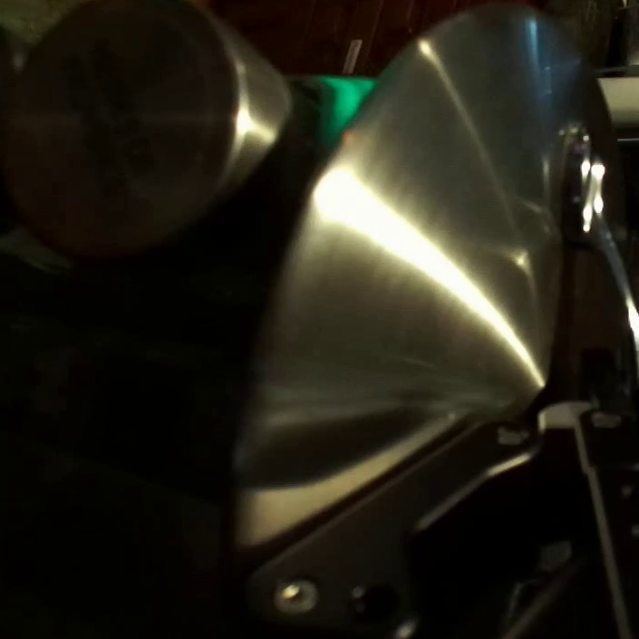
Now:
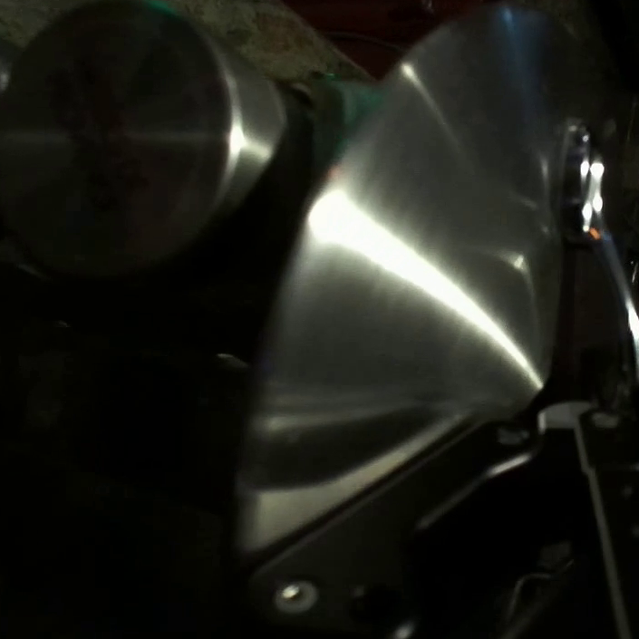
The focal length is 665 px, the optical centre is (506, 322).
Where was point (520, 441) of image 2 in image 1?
on the gripper
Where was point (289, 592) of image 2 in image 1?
on the gripper
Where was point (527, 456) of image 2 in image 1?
on the gripper
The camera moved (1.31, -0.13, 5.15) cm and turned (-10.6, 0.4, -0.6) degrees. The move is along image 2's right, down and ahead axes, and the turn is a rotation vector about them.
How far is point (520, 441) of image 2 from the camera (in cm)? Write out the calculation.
Same point in image 1: it moves with the camera, so can't triangulate
Depth ≈ 11.8 cm
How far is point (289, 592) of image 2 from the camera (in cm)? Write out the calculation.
Same point in image 1: it moves with the camera, so can't triangulate
Depth ≈ 8.4 cm
